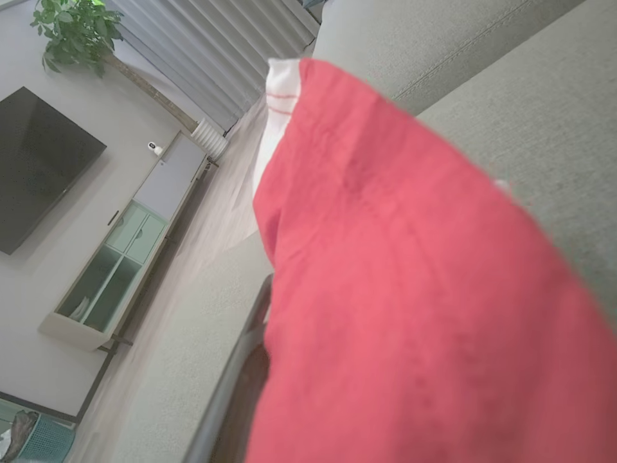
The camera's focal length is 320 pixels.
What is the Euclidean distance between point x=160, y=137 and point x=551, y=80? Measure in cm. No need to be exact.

Approximately 350 centimetres.

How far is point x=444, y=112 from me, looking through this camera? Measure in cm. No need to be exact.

Approximately 28 centimetres.

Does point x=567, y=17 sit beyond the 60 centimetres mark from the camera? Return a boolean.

False

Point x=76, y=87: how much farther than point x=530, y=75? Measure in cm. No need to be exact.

Approximately 249 centimetres.

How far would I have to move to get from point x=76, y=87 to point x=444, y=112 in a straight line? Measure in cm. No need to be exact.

Approximately 348 centimetres.

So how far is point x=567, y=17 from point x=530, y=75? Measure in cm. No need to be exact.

Approximately 7 centimetres.

